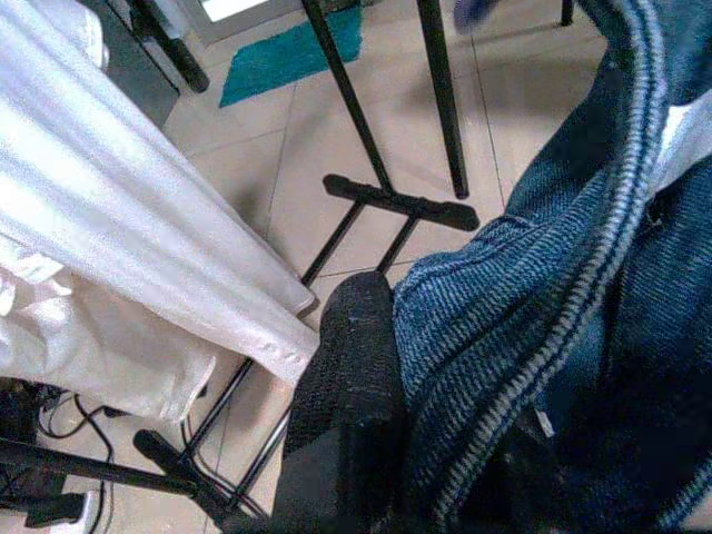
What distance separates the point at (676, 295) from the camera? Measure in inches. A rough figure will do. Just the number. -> 3
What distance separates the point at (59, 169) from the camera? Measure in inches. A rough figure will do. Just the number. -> 16
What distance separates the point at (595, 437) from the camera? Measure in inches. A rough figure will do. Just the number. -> 3
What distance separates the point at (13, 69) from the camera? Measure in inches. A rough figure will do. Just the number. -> 17
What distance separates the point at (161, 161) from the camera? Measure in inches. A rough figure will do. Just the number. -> 22
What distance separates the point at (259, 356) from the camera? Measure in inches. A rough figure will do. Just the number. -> 24
